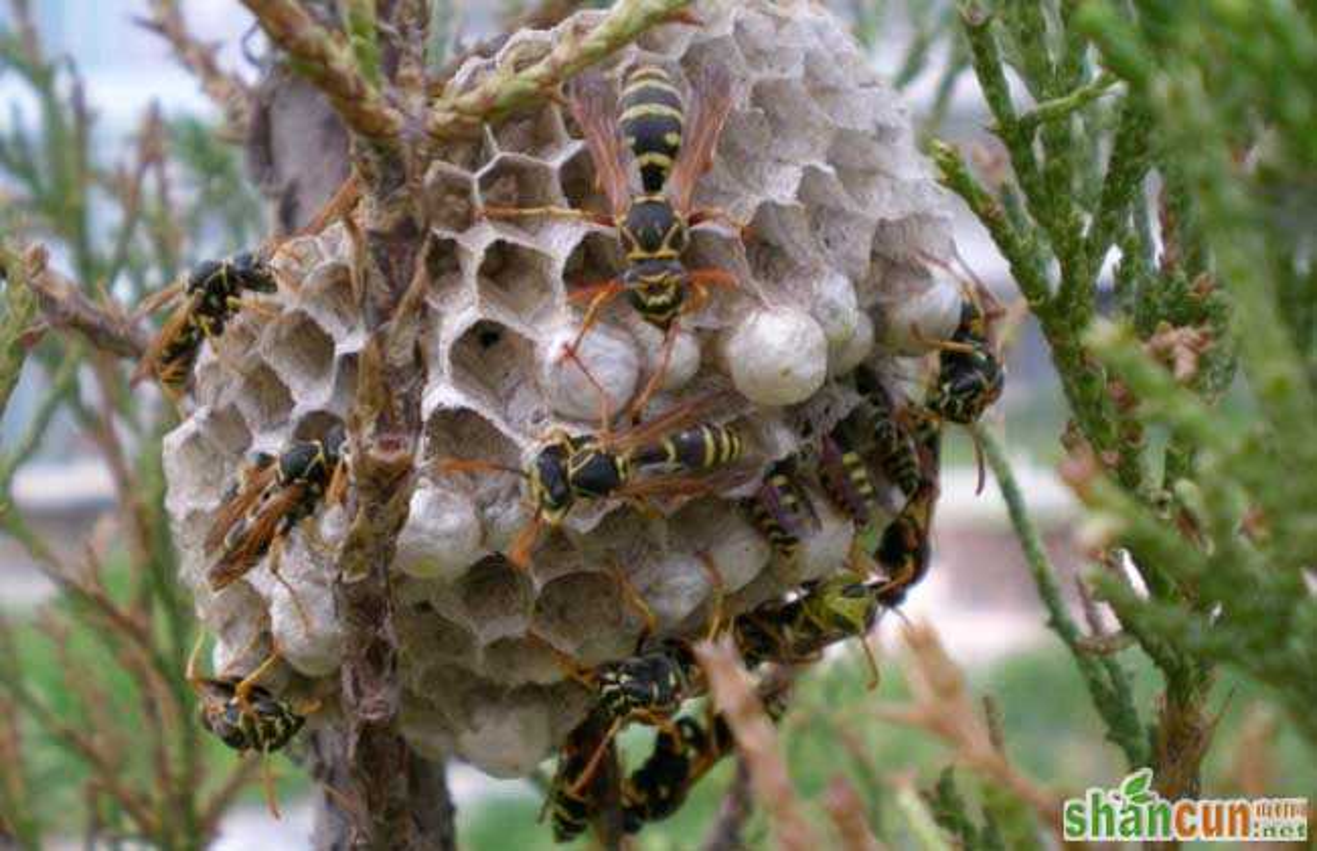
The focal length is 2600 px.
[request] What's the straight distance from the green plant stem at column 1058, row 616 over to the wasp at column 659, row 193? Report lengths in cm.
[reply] 4.1 centimetres
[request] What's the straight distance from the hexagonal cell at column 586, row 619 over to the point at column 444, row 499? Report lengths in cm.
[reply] 1.3 centimetres
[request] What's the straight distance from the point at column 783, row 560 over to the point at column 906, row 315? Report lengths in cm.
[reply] 1.6 centimetres
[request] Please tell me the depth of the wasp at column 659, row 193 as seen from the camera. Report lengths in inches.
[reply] 5.6 inches
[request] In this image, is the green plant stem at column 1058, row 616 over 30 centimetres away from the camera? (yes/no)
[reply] no
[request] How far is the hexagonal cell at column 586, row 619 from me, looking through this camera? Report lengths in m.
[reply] 0.149 metres
